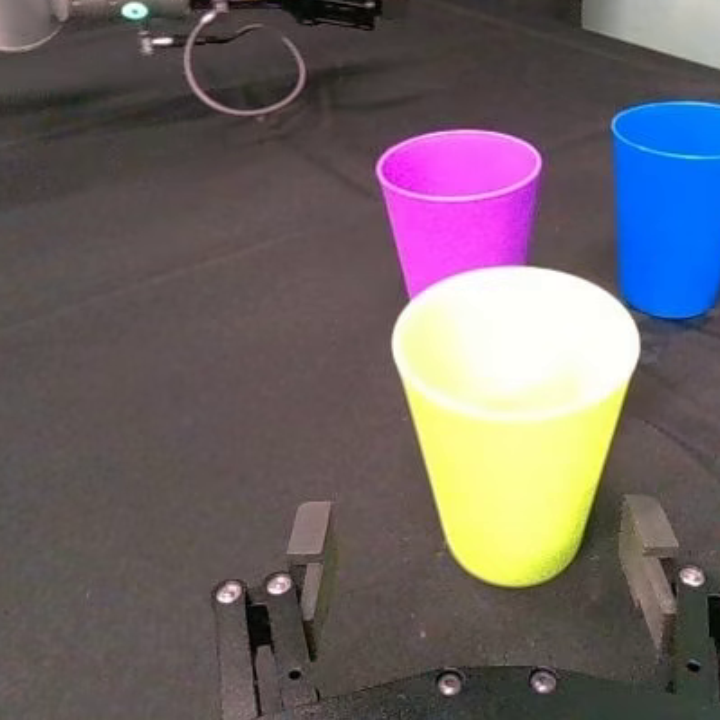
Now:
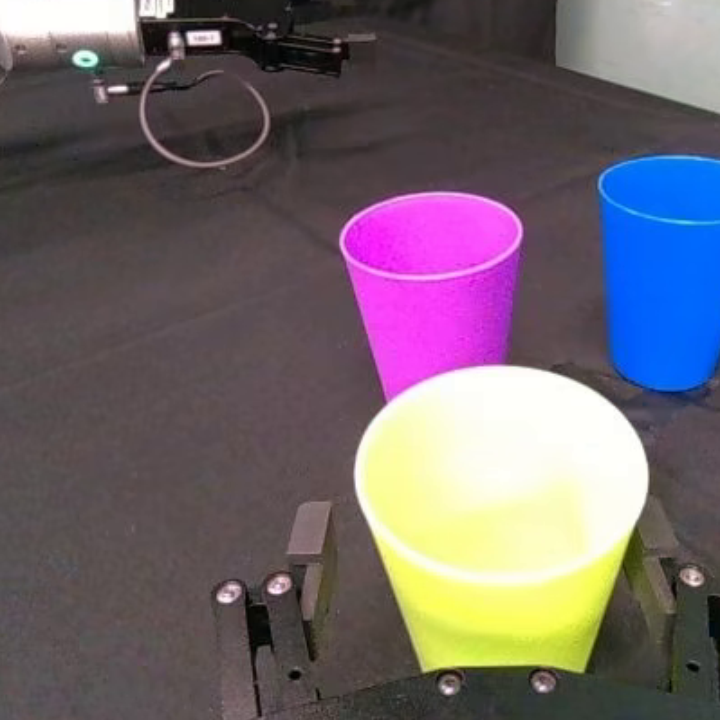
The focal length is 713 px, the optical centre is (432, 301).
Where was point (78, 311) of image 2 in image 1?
[131, 243]
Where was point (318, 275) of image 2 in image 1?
[351, 214]
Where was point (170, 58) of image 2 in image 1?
[213, 11]
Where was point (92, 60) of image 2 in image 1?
[141, 12]
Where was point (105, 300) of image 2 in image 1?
[155, 234]
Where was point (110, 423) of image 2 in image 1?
[166, 336]
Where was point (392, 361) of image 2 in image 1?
[421, 279]
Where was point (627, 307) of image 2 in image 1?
[635, 238]
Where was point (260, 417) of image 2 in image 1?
[300, 334]
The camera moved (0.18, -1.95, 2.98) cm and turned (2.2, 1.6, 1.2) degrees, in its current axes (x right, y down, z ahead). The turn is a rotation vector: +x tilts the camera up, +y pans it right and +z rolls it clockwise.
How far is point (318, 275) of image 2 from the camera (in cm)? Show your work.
Match in image 1: (351, 214)
Lens distortion: small
Without the rotation = (351, 214) rotated by (-2.2, -1.6, -1.2) degrees = (330, 243)
Shift in y = 243 - 275 = -32 px
Pixels from centre = 243 - 301 = -58 px
Depth = (focal length * move down - pixels from centre * move ahead) / shift = (713 * (-1.95) - (-58) * 2.98) / (-32) = (-1390.35 - (-172.84)) / (-32) = -1217.51 / (-32) = 38.0 cm
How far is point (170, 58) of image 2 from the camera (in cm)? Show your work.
Match in image 1: (213, 11)
Lens distortion: small
Without the rotation = (213, 11) rotated by (-2.2, -1.6, -1.2) degrees = (189, 45)
Shift in x = 189 - 170 = 19 px
Pixels from centre = 189 - 432 = -243 px
Depth = (focal length * move right - pixels from centre * move ahead) / shift = (713 * 0.18 - (-243) * 2.98) / 19 = (128.34 - (-724.14)) / 19 = 852.48 / 19 = 44.9 cm
